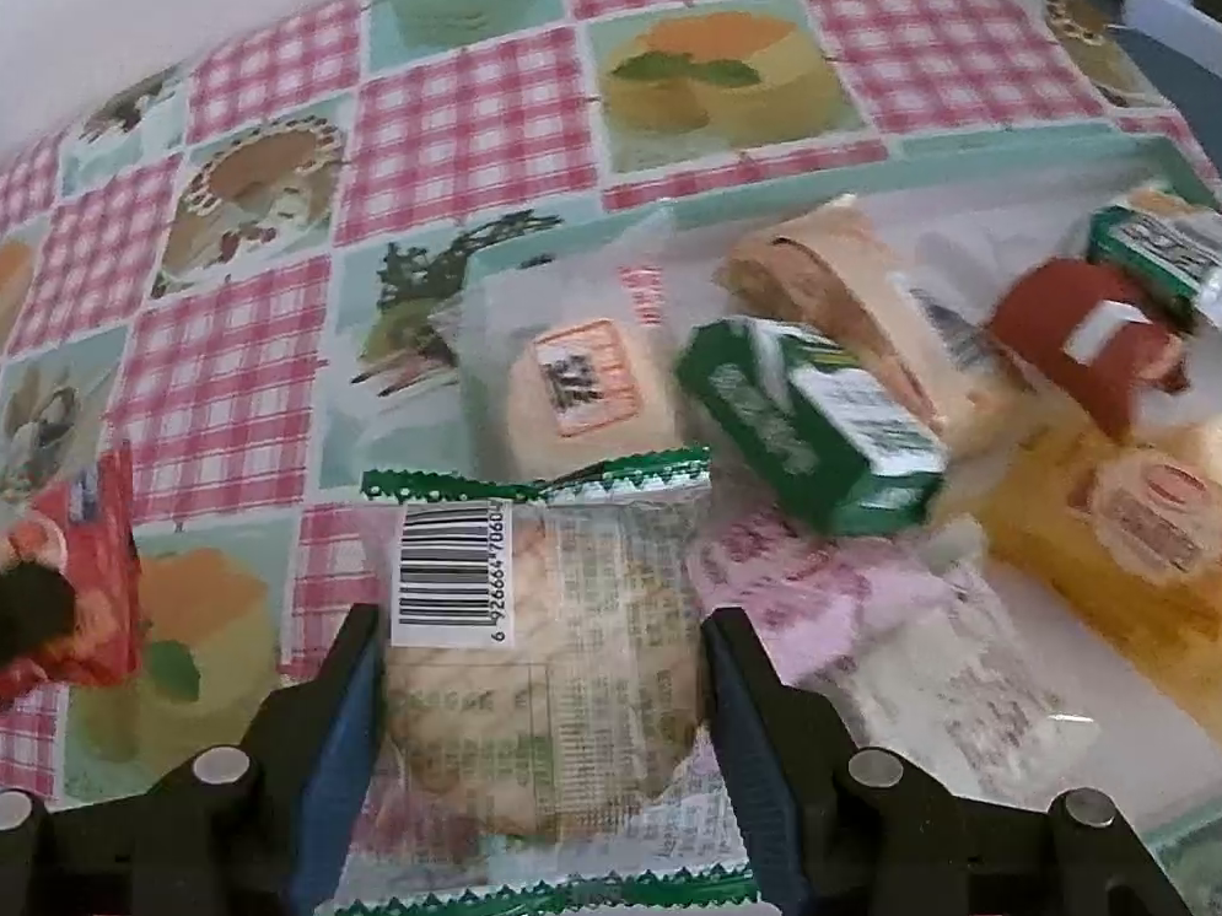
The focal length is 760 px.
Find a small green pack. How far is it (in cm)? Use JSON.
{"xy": [1172, 247], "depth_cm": 18.1}
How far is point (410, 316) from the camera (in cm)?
29.5
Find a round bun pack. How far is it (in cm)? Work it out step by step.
Pixel: (576, 382)
Edges: (505, 416), (665, 374)
Size in pixels = √((665 - 505)² + (416 - 374)²) = 165 px
True size ≈ 4.6 cm
Distance = focal length · true size / size in pixels = 760 · 4.6 / 165 = 21.2 cm
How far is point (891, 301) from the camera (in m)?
0.196
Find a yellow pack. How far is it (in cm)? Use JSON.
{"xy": [1153, 542], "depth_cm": 13.8}
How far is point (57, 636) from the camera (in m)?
0.137
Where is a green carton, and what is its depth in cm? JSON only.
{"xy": [809, 431], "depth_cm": 16.8}
